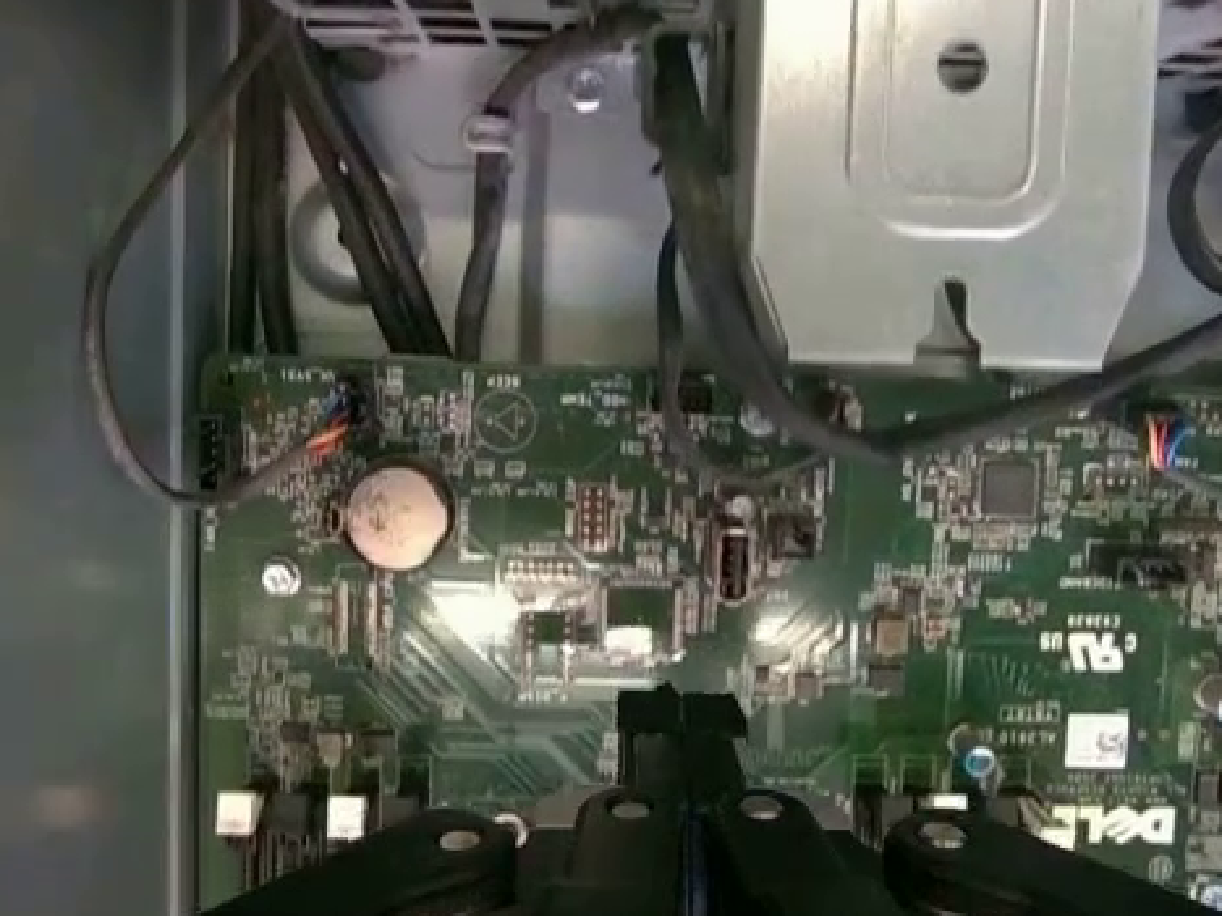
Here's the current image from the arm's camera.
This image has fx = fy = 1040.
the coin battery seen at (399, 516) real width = 2.3 centimetres
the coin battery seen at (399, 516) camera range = 20.4 centimetres
